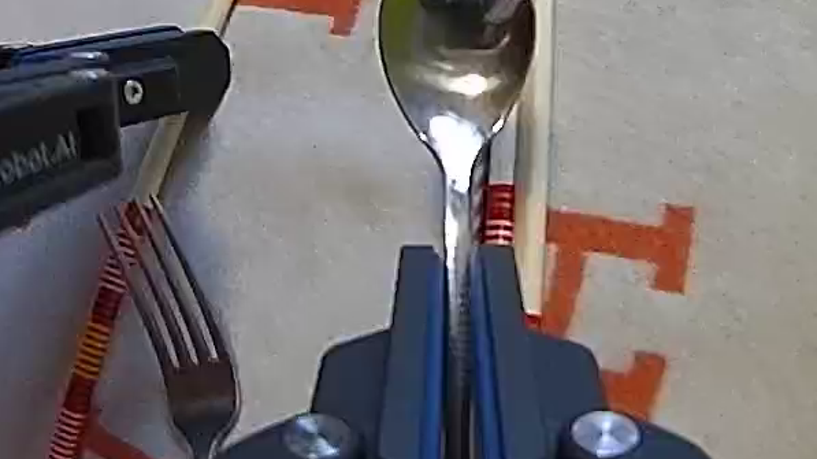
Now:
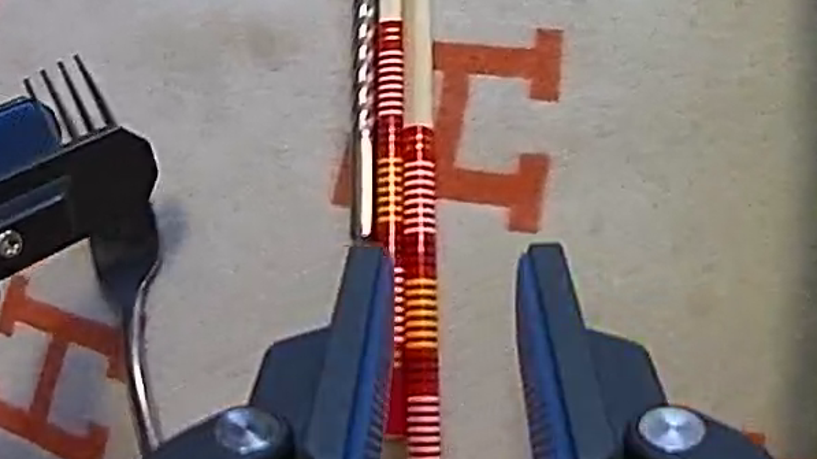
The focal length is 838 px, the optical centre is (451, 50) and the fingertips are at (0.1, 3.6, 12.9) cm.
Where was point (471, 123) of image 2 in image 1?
[584, 311]
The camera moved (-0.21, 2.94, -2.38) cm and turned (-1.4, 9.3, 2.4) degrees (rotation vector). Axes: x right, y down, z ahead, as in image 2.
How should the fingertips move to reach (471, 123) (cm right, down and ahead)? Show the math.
Match in image 1: (584, 311)
Lens distortion: small
Corrected for the turn = (584, 311) rotated by (1.4, -9.3, -2.4) degrees = (457, 283)
Disparity in y = 283 - 123 = 160 px
Pixels from centre = 283 - 50 = 233 px
Depth = (focal length · move down - pixels from centre · move ahead) / disparity = (838 · 2.94 - 233 · (-2.38)) / 160 = (2463.72 - (-554.54)) / 160 = 3018.26 / 160 = 18.9 cm
Right of the camera = (x - centre x) · depth / focal length = (471 - 451) · 18.9 / 838 = 0.5 cm
Down from the camera = (y - centre y) · depth / focal length = (123 - 50) · 18.9 / 838 = 1.6 cm
Offset = (right, down, depth) - fingertips = (0.5, 1.6, 18.9) - (0.1, 3.6, 12.9) = (0.4, -2.0, 6.0) cm
Between the fingers? no
